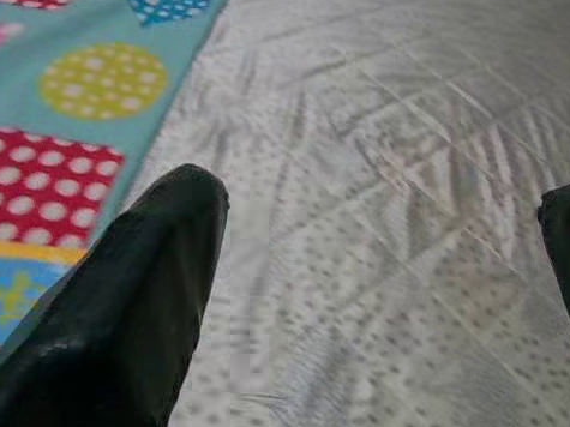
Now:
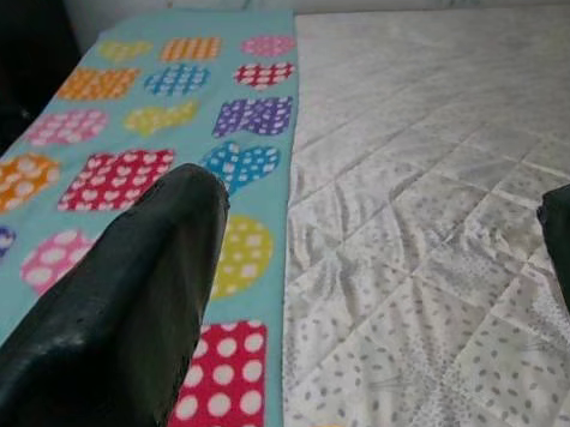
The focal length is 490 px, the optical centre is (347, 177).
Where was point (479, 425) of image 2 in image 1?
[283, 290]
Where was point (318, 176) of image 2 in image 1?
[241, 36]
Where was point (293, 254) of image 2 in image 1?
[182, 101]
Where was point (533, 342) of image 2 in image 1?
[367, 239]
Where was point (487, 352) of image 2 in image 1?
[322, 235]
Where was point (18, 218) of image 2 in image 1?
out of view
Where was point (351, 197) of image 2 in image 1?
[264, 65]
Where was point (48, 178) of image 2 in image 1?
out of view
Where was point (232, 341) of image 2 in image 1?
[87, 161]
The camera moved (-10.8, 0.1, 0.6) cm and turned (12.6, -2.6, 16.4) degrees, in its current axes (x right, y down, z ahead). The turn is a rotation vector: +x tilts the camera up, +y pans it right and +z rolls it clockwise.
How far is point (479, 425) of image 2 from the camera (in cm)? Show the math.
In image 1: (283, 290)
Lens distortion: small
With the camera's turn undone = (283, 290) rotated by (-12.6, 2.6, -16.4) degrees = (354, 421)
Parallax in x = 354 - 479 = -125 px
Pixels from centre = 354 - 347 = 7 px
Depth = (focal length · move right - pixels from centre · move ahead) / parallax = (490 · (-10.8) - 7 · 0.6) / (-125) = (-5292 - 4.2) / (-125) = -5296.2 / (-125) = 42.4 cm
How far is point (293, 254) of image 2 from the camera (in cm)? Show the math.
In image 1: (182, 101)
Lens distortion: small
With the camera's turn undone = (182, 101) rotated by (-12.6, 2.6, -16.4) degrees = (207, 254)
Parallax in x = 207 - 293 = -86 px
Pixels from centre = 207 - 347 = -140 px
Depth = (focal length · move right - pixels from centre · move ahead) / parallax = (490 · (-10.8) - (-140) · 0.6) / (-86) = (-5292 - (-84)) / (-86) = -5208 / (-86) = 60.6 cm
